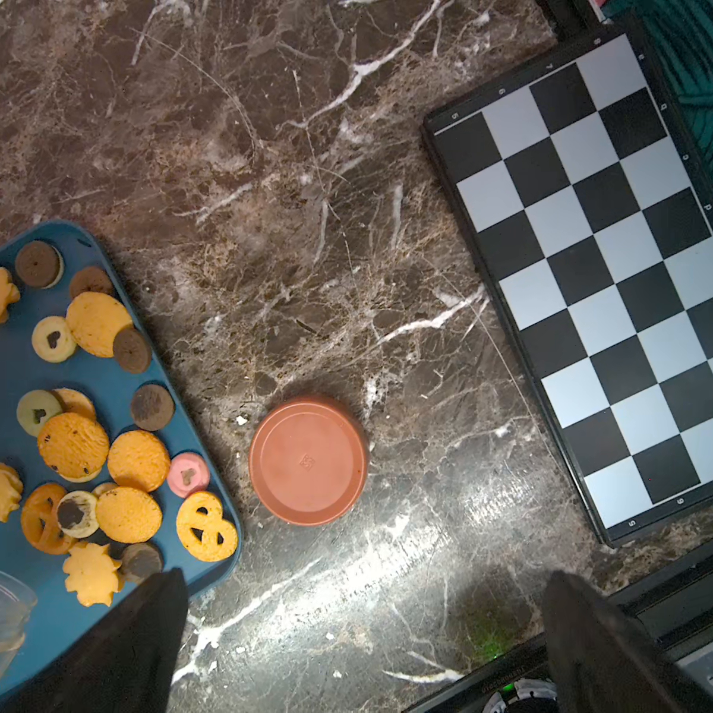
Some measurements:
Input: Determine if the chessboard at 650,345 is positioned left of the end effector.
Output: Nope
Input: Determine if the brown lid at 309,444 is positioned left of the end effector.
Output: Yep
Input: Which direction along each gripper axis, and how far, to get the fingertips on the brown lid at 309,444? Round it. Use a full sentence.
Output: The TCP reaches the brown lid at 309,444 after a tool-frame translation of 0.04 meters to the left, 0.08 meters down and 0.16 meters forward.
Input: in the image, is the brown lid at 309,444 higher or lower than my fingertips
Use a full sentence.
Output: In the image, the brown lid at 309,444 appears higher than the fingertips.
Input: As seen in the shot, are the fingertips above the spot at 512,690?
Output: Yep.
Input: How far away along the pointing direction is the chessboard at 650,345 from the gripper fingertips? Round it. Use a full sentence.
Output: In the pointing direction, the distance still to close between the jaws and the chessboard at 650,345 is 0.16 meters.
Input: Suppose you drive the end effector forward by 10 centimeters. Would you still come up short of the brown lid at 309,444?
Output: Yep
